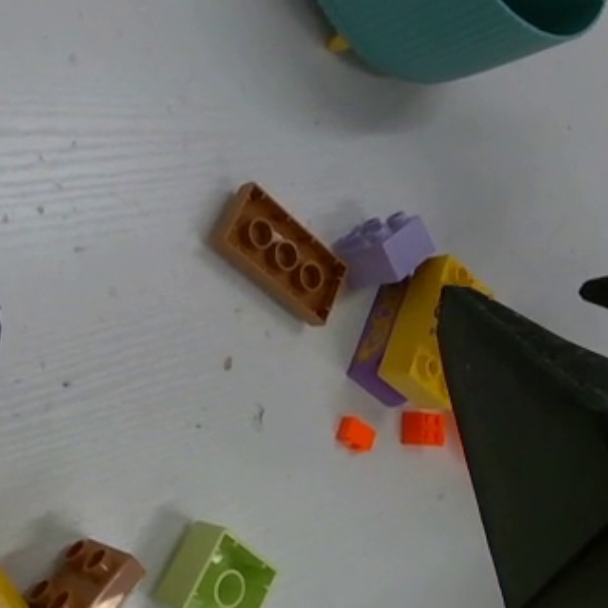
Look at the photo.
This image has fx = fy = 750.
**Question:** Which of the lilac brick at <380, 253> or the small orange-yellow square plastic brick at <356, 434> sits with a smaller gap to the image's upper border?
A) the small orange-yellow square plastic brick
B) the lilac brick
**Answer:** B

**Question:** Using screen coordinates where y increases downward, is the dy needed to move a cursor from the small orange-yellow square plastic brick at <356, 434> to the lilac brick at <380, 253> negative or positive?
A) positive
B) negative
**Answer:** B

